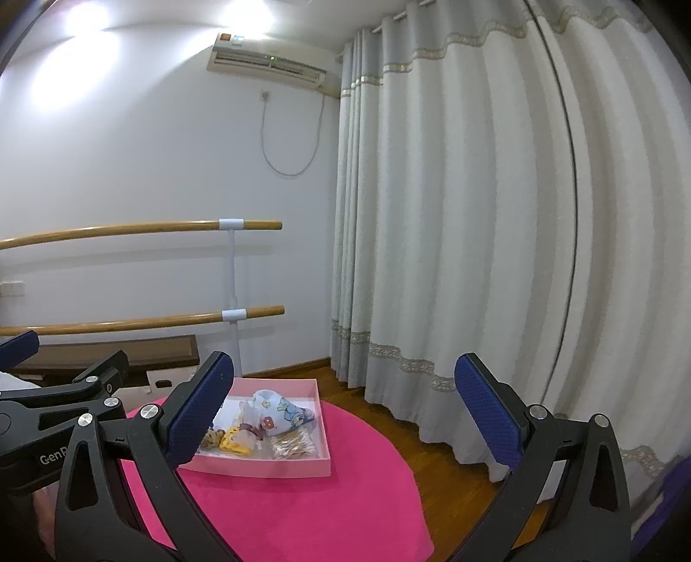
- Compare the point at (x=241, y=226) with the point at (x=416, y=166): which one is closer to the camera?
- the point at (x=416, y=166)
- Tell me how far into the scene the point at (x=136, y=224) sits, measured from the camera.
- about 97.0 centimeters
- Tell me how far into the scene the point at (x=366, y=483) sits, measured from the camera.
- about 31.1 centimeters
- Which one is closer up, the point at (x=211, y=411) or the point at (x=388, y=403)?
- the point at (x=211, y=411)
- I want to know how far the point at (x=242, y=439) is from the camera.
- about 33.6 centimeters
